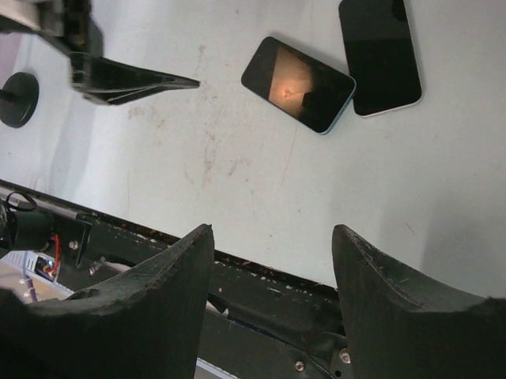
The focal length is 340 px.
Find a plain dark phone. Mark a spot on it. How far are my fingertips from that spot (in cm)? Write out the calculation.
Where the fingertips would meet: at (271, 230), depth ≈ 14.9 cm
Plain dark phone: at (374, 19), depth ≈ 37.1 cm
Ahead = object depth − fingertip depth = 37.1 − 14.9 = 22.2 cm
Right of the fingertips ≈ 11.2 cm
Down from the fingertips ≈ -20.6 cm
Straight-line distance = √(ahead² + right² + down²) = √(22.2² + 11.2² + (-20.6)²) = 32.3 cm
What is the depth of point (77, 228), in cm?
53.9
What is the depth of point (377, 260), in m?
0.100
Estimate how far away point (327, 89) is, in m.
0.385
